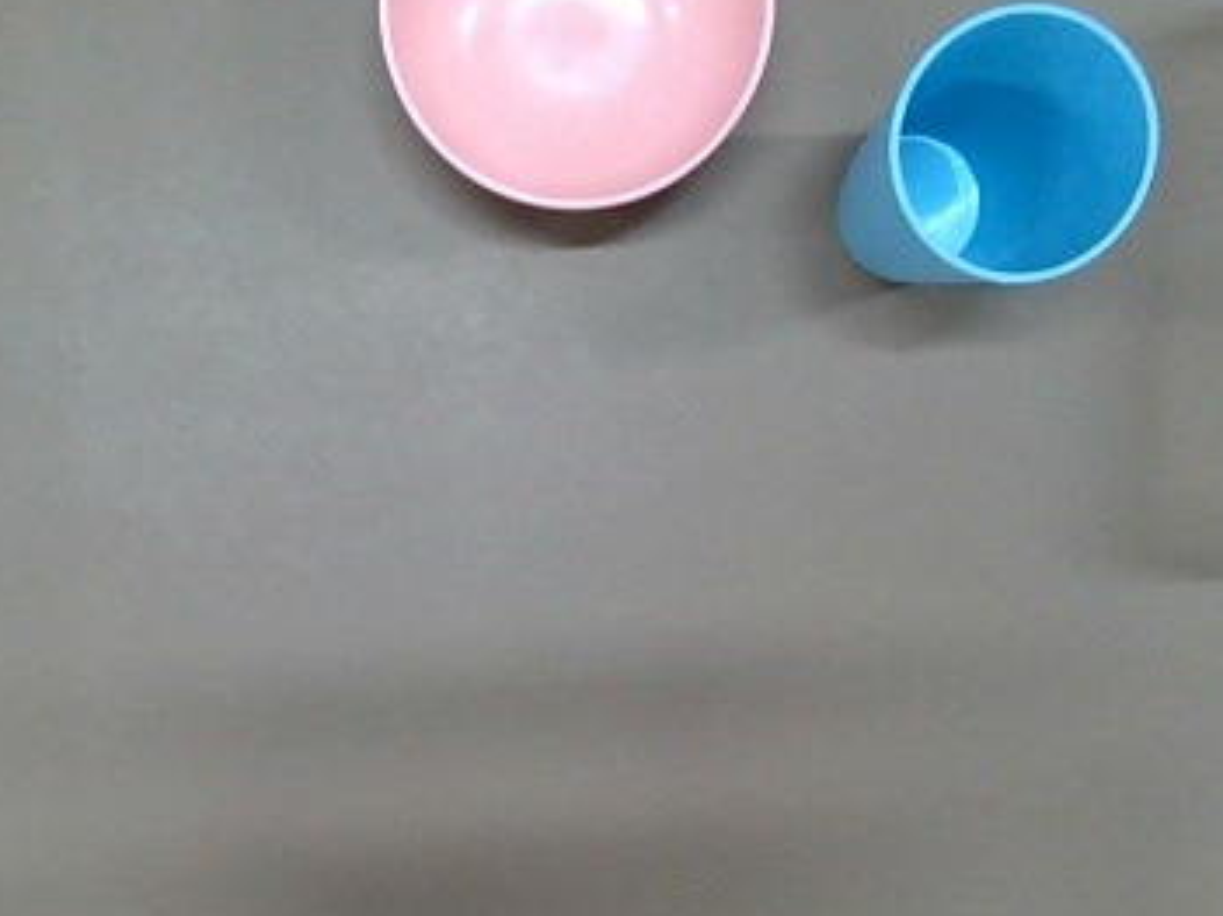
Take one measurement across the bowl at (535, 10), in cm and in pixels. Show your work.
True size ≈ 13.4 cm
Edge pixels: (381, 10), (771, 10)
Size in pixels = 771 - 381 = 390 px
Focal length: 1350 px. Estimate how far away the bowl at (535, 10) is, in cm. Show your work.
Depth = focal length · true size / size in pixels = 1350 · 13.4 / 390 = 46.4 cm
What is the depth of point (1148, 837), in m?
0.55
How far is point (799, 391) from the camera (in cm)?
52.4
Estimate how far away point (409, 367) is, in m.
0.53
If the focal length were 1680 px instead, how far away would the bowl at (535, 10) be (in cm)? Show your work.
Depth = focal length · true size / size in pixels = 1680 · 13.4 / 390 = 57.7 cm
